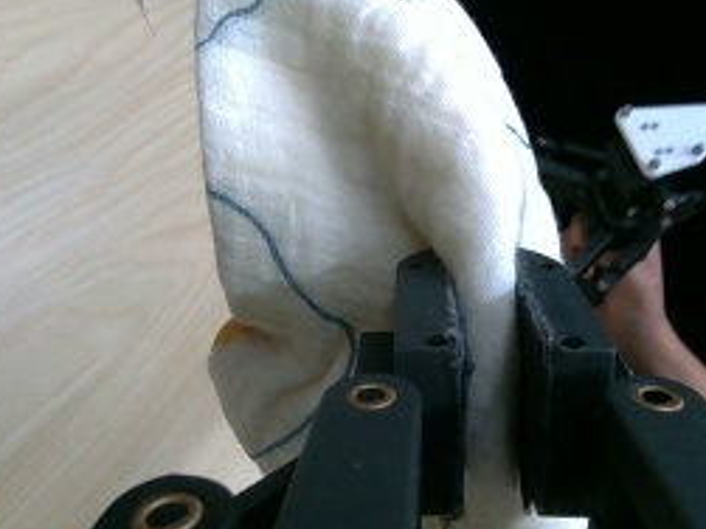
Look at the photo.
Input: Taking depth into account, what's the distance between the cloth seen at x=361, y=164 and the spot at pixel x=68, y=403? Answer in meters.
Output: 0.199 m
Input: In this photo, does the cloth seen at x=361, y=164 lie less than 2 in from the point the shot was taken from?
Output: No
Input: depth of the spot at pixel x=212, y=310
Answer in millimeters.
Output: 313 mm
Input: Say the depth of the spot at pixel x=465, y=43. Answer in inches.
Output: 4.2 in
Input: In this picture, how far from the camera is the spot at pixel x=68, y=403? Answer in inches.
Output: 10.0 in
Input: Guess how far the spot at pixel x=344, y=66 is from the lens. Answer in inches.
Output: 4.1 in
